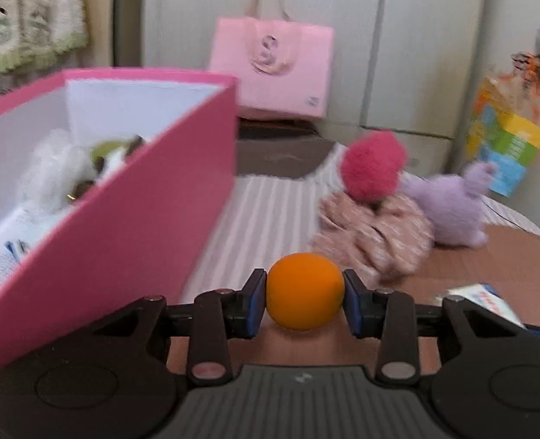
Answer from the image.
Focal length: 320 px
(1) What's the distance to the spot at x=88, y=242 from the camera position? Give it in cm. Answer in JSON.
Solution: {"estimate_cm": 9.3}
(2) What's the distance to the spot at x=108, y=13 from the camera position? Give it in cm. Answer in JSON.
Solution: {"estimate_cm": 84.5}
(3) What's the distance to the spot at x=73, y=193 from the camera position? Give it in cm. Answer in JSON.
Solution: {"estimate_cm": 26.4}
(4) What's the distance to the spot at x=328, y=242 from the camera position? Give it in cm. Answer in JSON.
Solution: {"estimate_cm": 22.2}
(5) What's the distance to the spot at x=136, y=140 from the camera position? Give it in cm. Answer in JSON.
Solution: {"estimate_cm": 20.3}
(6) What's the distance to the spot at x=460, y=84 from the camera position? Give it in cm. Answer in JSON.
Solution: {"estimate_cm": 86.2}
